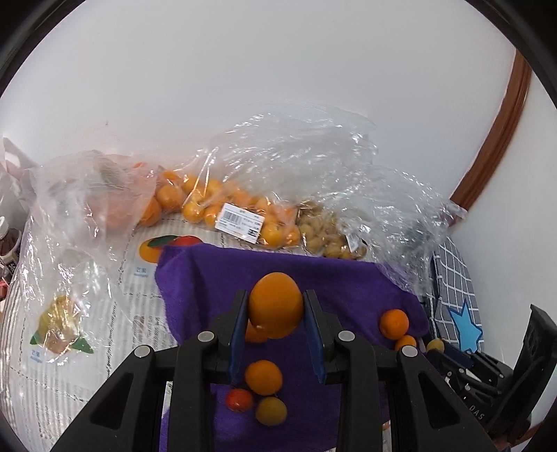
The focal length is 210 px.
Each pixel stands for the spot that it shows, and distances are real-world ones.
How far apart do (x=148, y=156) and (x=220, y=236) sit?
184 millimetres

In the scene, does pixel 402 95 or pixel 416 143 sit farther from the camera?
pixel 416 143

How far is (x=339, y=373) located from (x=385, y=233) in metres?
0.300

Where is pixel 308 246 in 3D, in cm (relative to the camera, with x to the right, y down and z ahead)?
(4.8, 0.7, 30.9)

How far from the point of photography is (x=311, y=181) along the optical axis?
0.315 m

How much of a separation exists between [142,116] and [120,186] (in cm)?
13.5

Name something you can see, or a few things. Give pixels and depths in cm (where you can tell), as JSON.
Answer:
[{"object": "tabletop", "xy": [87, 382]}, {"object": "large orange", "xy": [276, 306], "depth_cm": 10.5}, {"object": "purple towel", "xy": [216, 278], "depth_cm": 21.5}]

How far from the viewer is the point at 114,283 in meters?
0.177

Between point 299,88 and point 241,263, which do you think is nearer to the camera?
point 241,263

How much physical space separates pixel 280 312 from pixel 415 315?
279 millimetres

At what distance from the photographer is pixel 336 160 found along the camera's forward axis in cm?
30.7

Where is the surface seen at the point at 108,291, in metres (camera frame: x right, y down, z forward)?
(-0.174, 0.052, 0.169)

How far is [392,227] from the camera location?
313 millimetres

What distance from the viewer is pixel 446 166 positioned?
413 mm

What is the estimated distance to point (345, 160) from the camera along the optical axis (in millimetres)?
307

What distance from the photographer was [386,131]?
0.331m

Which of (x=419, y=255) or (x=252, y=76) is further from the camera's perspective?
(x=419, y=255)

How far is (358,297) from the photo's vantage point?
0.918 feet
